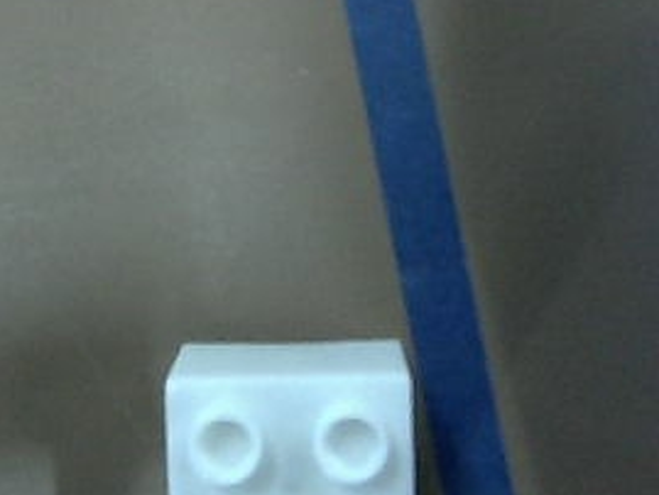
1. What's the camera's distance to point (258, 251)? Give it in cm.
16.8 centimeters
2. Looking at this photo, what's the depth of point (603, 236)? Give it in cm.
16.8 centimeters
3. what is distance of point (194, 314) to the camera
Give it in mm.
169 millimeters
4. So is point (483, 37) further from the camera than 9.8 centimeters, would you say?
yes
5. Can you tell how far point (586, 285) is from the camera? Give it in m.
0.169 meters
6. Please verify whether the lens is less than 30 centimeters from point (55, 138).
yes
